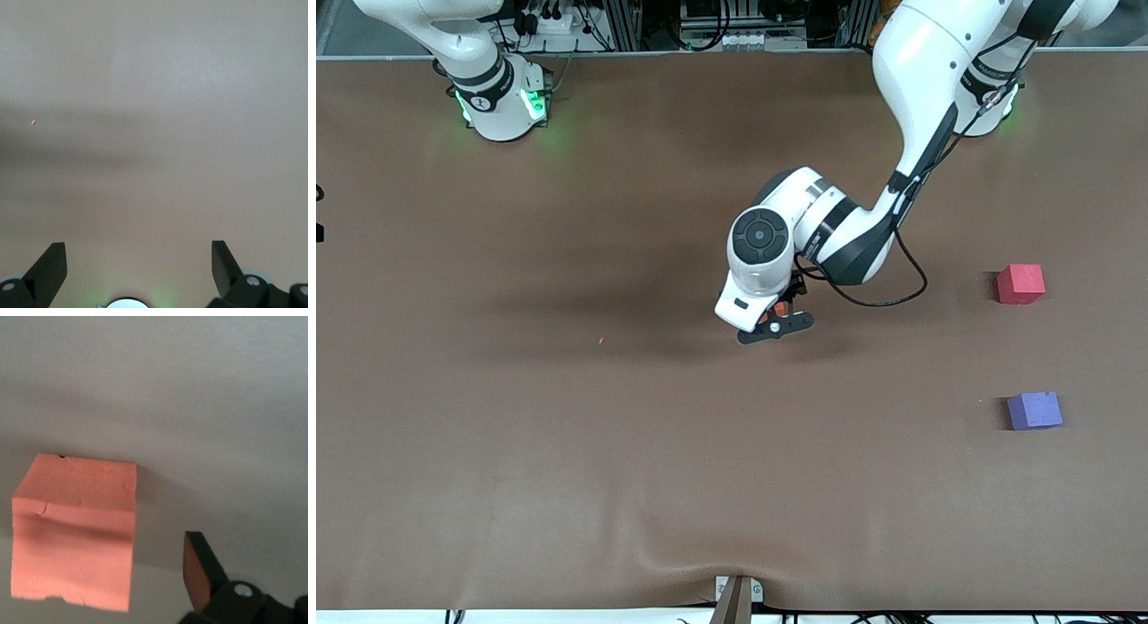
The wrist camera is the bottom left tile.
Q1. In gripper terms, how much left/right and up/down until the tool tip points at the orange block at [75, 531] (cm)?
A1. 0.3 centimetres left, then 0.8 centimetres up

